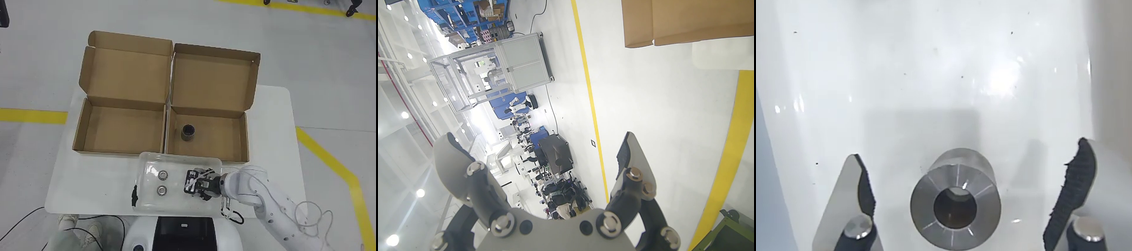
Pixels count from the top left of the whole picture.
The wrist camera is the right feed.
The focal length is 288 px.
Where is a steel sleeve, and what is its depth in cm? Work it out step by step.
Position in the image: (954, 207)
Opposite edges: (926, 174), (994, 231)
Apparent size = sqrt((994 - 926)^2 + (231 - 174)^2) = 89 px
Actual size: about 3.6 cm
Distance from the camera = focal length * actual size / apparent size = 288 * 3.6 / 89 = 11.6 cm
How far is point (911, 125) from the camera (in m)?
0.17
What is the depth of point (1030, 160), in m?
0.16
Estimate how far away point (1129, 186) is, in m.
0.09
